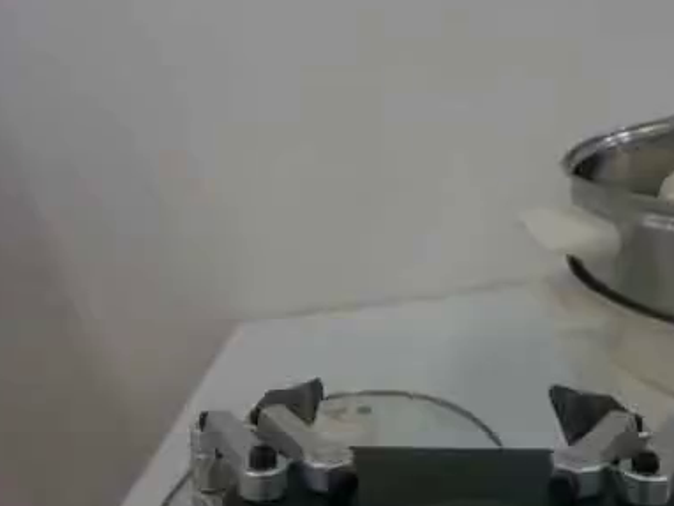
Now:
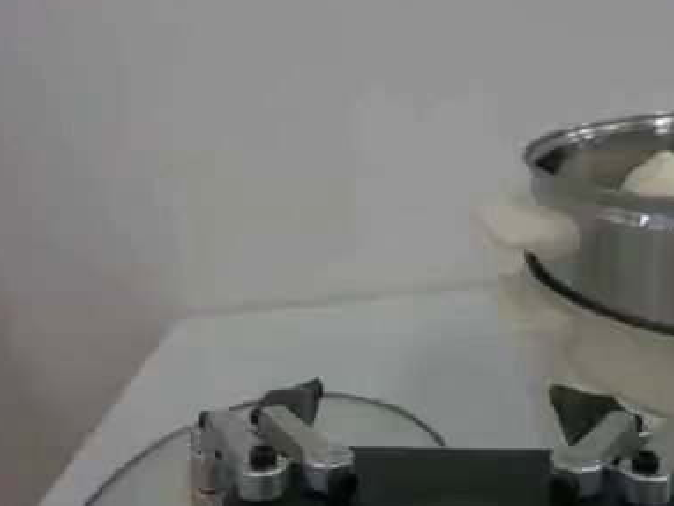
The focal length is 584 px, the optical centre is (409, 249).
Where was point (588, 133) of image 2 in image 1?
[625, 136]
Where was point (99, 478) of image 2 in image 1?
[177, 470]
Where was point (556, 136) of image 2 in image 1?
[594, 142]
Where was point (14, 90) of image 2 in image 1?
[85, 114]
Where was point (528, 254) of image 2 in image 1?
[570, 258]
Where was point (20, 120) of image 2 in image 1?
[90, 141]
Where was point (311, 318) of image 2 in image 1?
[362, 318]
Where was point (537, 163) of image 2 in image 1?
[575, 169]
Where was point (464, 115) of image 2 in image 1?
[505, 119]
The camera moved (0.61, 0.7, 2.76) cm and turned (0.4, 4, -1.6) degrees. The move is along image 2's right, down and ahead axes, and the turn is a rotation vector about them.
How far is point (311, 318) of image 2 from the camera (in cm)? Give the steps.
Match in image 1: (362, 318)
Lens distortion: small
With the camera's turn undone = (362, 318) rotated by (-0.4, -4, 1.6) degrees = (319, 321)
Disparity in x = 319 − 311 = 8 px, too small to triangulate
Depth ≈ 70.5 cm
